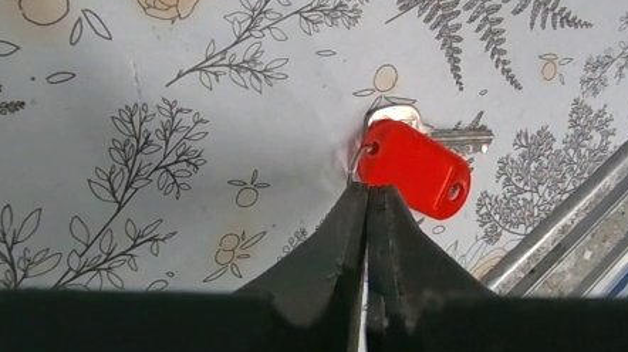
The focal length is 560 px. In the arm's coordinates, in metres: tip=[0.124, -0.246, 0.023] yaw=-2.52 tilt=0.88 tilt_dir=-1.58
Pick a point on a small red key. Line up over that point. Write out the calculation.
Small red key: pixel (401, 156)
Going straight down, the gripper lands at: (337, 184)
Error right in the picture ≈ 0.017 m
Error up in the picture ≈ 0.008 m
Picture right, in the arm's axes = (cos(yaw), sin(yaw)) = (cos(-2.52), sin(-2.52)) = (-0.813, -0.582)
Picture up, in the arm's axes = (-sin(yaw), cos(yaw)) = (0.582, -0.813)
Move = error right × picture right + error up × picture up = 0.017 × (-0.813, -0.582) + 0.008 × (0.582, -0.813) = (-0.009, -0.016) m
Target = tip + move = (0.124, -0.246) + (-0.009, -0.016) = (0.115, -0.262) m
Distance to move = √((-0.009)² + (-0.016)²) = 0.018 m
Lined up to begin with (within 0.02 m)? 0.018 < 0.02, so yes
